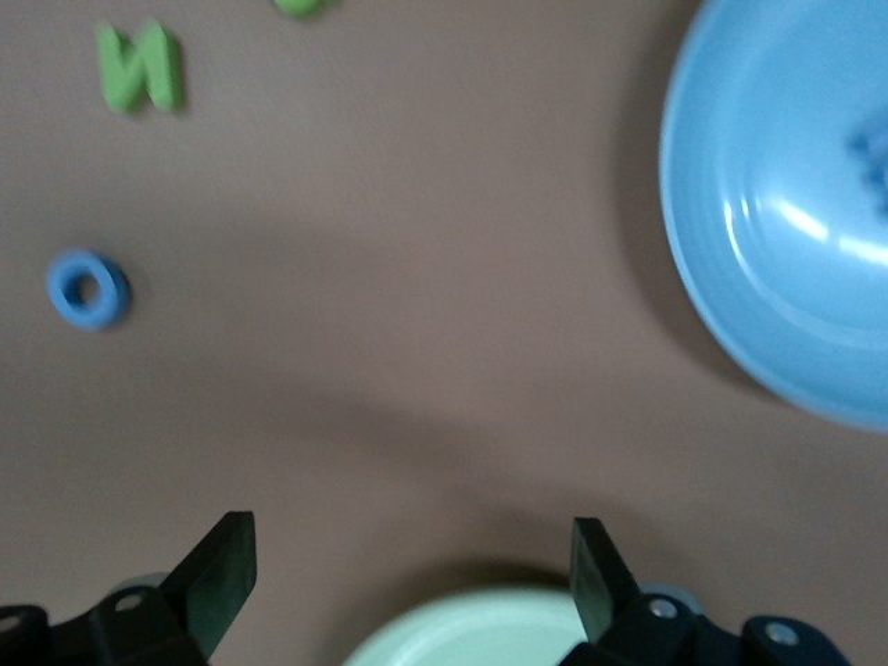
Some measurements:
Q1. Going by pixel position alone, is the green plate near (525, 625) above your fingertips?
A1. No.

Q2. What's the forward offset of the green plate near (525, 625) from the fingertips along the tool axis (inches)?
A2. 2.9 in ahead.

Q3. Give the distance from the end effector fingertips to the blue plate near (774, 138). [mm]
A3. It's 197 mm.

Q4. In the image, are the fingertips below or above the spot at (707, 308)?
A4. In the image, the fingertips are below the spot at (707, 308).

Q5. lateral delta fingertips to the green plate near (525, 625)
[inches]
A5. Around 1.8 in to the right.

